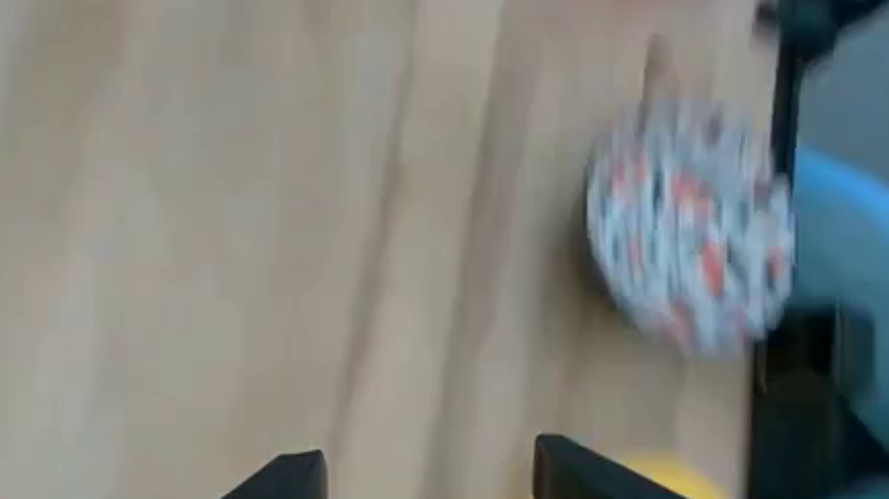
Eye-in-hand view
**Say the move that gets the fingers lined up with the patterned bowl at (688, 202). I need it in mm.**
Right: 149 millimetres and up: 10 millimetres.

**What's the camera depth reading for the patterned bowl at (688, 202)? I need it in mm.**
About 325 millimetres.

